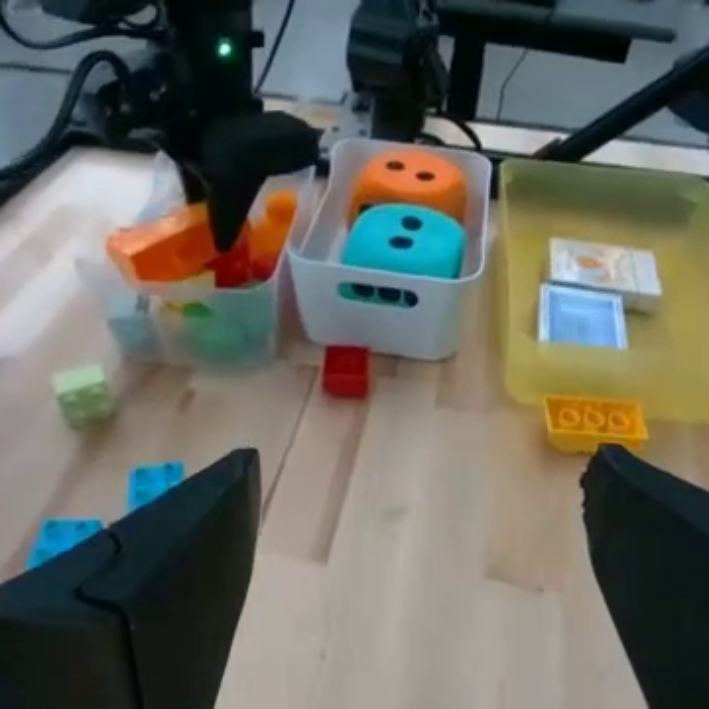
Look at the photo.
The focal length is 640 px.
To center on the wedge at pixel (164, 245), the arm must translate left.
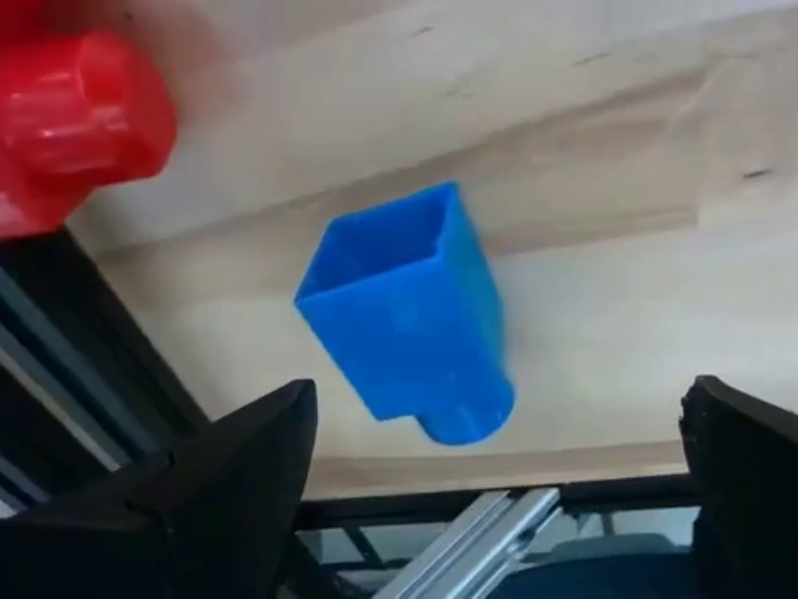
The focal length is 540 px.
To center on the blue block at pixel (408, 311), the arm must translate left.
